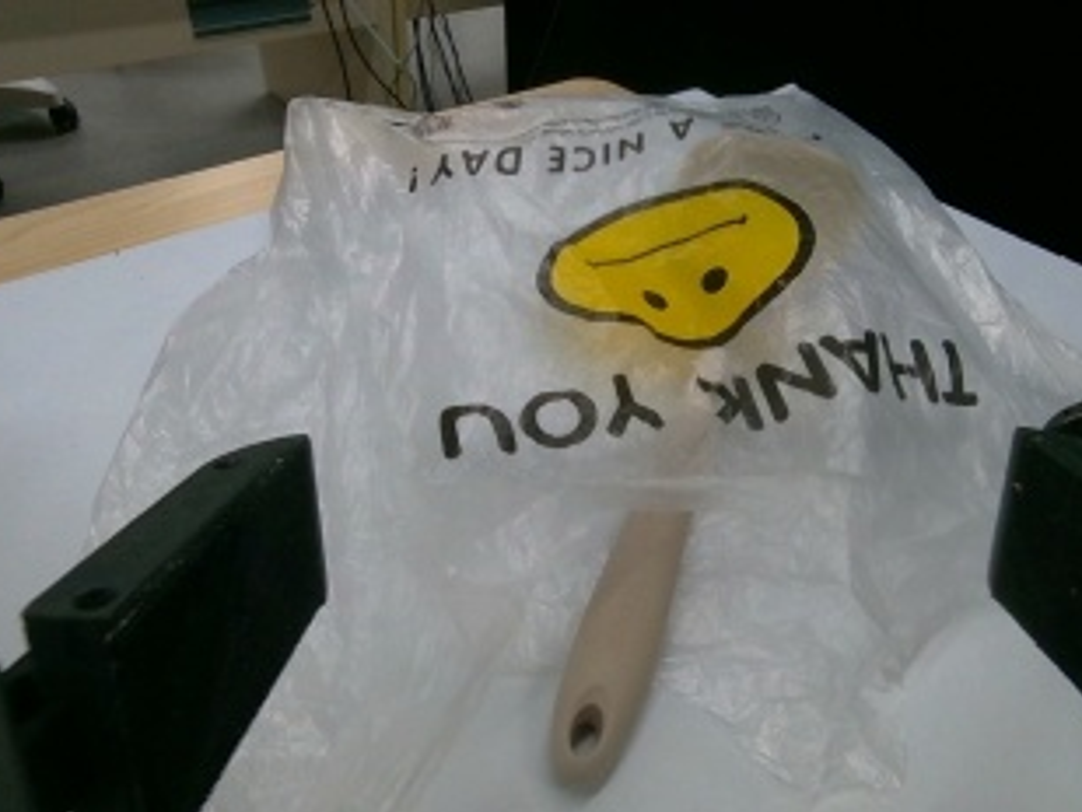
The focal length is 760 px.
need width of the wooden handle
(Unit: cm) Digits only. 2.4
